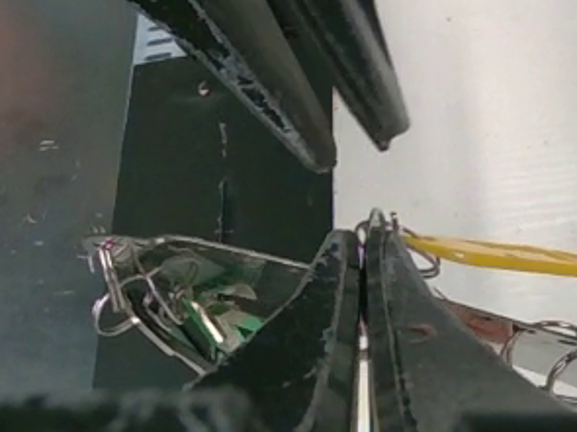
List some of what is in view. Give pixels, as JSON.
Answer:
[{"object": "yellow key", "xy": [501, 255]}]

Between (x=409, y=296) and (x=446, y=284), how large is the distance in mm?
306

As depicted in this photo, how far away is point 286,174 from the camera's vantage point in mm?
458

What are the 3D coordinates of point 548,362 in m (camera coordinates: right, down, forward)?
(0.117, 0.066, 0.376)

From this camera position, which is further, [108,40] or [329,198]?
[108,40]

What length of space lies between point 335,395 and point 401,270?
4.0 centimetres

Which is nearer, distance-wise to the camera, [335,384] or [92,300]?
[335,384]

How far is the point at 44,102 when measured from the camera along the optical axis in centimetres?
53.6

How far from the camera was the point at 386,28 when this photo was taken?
0.475 metres

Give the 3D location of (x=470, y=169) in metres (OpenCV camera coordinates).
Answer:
(0.094, -0.024, 0.426)

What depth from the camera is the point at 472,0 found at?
0.464 metres

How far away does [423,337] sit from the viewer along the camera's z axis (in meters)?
0.096

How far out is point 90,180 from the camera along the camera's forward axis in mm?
501

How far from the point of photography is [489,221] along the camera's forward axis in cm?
41.3

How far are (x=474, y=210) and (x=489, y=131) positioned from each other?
0.145 ft

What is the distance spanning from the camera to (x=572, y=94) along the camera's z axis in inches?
16.67

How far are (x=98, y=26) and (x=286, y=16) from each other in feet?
1.329

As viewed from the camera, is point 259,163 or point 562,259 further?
point 259,163
